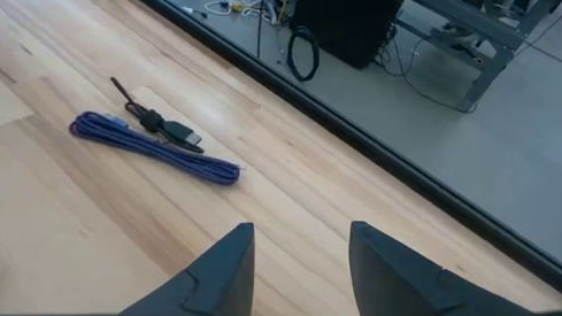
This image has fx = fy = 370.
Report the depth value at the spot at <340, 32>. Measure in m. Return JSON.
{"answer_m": 2.47}
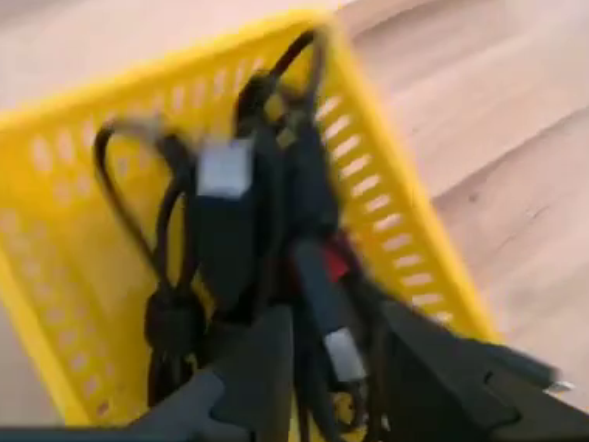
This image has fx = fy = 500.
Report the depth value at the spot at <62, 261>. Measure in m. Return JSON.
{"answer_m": 0.17}
